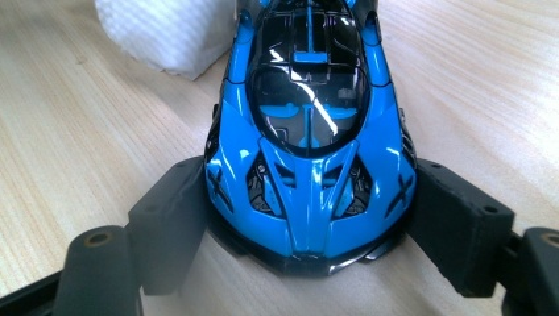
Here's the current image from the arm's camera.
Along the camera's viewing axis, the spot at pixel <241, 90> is 88 millimeters out.
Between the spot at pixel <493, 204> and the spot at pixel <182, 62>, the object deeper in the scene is the spot at pixel <182, 62>.
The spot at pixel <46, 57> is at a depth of 149 millimeters.
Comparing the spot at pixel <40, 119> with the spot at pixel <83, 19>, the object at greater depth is the spot at pixel <83, 19>.
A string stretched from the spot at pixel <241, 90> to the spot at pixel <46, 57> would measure 130 millimeters.
